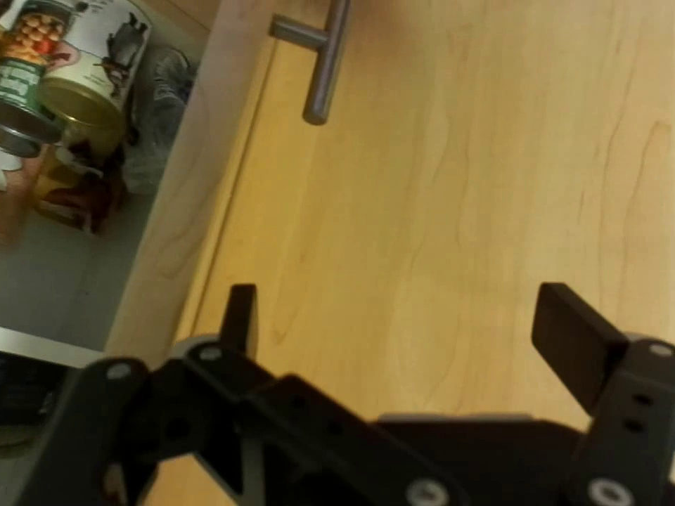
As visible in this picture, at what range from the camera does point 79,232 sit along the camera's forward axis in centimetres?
62.4

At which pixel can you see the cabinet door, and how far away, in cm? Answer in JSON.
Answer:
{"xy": [461, 210], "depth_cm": 28.4}

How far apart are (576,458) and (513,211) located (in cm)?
20.7

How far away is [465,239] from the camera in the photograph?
277mm

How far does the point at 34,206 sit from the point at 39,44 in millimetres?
190

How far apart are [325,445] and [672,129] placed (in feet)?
0.754

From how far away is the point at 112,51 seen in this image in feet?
1.432

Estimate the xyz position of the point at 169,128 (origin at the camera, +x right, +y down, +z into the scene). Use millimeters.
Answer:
(-164, -121, 492)

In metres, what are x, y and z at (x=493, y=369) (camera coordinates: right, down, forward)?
(0.072, 0.054, 0.245)

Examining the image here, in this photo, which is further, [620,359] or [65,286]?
[65,286]

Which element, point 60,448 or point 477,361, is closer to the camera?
point 60,448

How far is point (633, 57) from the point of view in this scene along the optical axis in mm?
260

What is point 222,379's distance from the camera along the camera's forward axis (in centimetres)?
10.3

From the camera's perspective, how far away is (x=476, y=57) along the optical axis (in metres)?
0.316

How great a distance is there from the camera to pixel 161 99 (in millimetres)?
482

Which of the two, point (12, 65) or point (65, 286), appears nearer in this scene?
point (12, 65)

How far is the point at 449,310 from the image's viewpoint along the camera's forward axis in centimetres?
26.6

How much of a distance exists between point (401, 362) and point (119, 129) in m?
0.411
